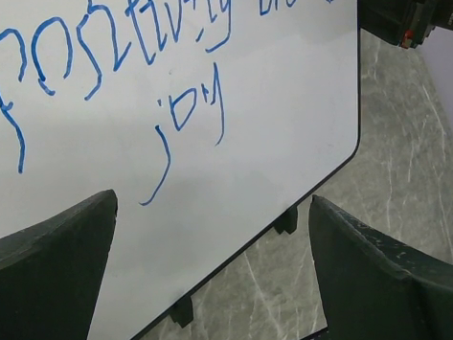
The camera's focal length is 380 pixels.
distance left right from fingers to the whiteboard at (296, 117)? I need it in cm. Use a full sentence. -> The lateral offset of the whiteboard at (296, 117) from the gripper fingertips is 7.3 centimetres right.
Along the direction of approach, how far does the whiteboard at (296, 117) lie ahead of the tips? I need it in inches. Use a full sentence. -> The whiteboard at (296, 117) lies ahead of the gripper tips, along the gripper axis, by 7.5 inches.
